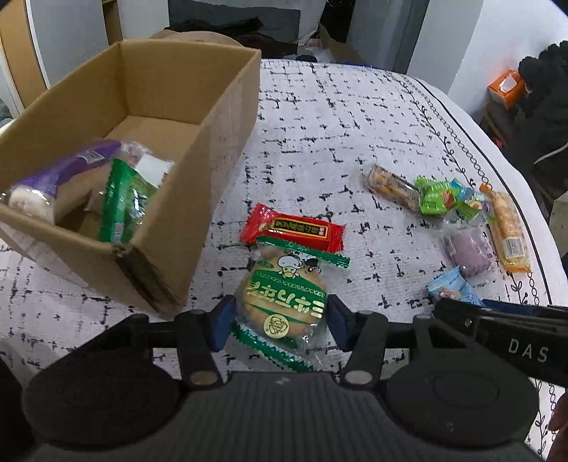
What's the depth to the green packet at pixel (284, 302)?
13.6 cm.
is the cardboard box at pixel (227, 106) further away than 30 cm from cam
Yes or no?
No.
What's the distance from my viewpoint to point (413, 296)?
16.9 cm.
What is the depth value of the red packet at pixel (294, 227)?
18.4 cm.
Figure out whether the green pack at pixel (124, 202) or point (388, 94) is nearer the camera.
The green pack at pixel (124, 202).
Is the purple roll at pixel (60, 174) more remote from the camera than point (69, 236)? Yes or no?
Yes.
